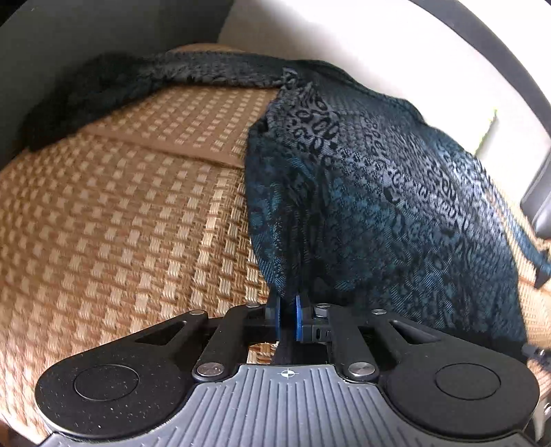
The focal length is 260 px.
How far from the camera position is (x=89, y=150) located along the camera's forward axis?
0.186 m

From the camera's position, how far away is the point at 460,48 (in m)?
0.406

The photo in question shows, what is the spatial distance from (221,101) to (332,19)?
0.429 m

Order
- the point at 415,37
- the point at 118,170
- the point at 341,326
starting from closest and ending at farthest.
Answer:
1. the point at 341,326
2. the point at 118,170
3. the point at 415,37

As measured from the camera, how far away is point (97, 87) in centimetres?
20.1

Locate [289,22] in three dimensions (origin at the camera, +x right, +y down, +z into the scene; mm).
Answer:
(16, -511, 464)

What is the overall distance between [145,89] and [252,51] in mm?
402

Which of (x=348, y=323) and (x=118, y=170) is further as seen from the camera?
(x=118, y=170)

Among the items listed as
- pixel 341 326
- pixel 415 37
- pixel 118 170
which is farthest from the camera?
pixel 415 37

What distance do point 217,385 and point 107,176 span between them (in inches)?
8.12

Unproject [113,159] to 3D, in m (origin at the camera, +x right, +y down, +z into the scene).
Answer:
(-0.157, -0.069, 0.192)

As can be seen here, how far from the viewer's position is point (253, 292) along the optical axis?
17.7 centimetres

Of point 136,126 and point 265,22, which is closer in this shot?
point 136,126

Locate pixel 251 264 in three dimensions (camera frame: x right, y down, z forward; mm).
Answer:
(-24, 23, 189)

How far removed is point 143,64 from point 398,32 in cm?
59.4

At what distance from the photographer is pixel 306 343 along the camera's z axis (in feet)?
0.328

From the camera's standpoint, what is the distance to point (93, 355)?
54mm

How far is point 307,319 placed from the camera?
9.8 cm

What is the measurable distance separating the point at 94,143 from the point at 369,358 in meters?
0.279

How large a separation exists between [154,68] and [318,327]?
0.374 metres

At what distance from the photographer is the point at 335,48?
499 mm

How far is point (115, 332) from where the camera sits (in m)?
0.123

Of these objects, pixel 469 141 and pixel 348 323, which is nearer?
pixel 348 323
